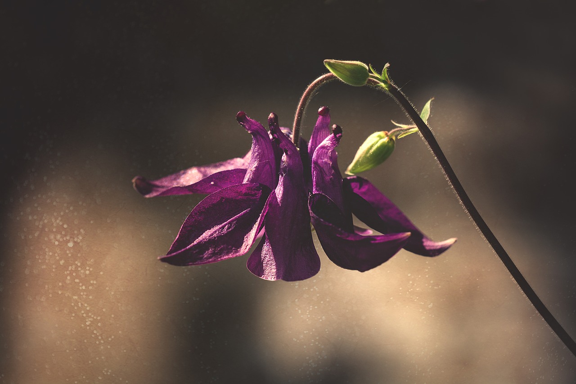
Measured end to end, the purple columbine flower is approximately 4.9 centimetres.
From the viewpoint of this photo, the green flower bud at [372, 153] is 10.0 centimetres away.
The maximum extent of the drooping petal at [286, 223] is roughly 2.4 centimetres.
